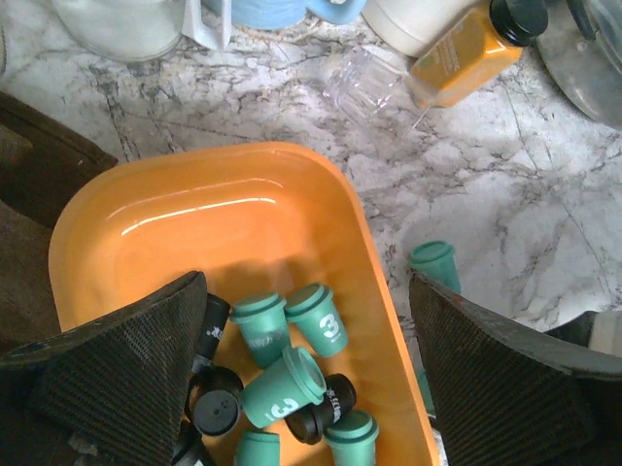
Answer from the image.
What horizontal direction, left or right, takes the orange basket @ (264, 217) to the orange bottle in this picture?
Right
Moving the orange basket @ (264, 217) toward the orange bottle: up or down, as seen in the picture?
Up
Is 20 in forward too short, in the sense that the gripper's fingertips would stop short of the orange bottle?
No
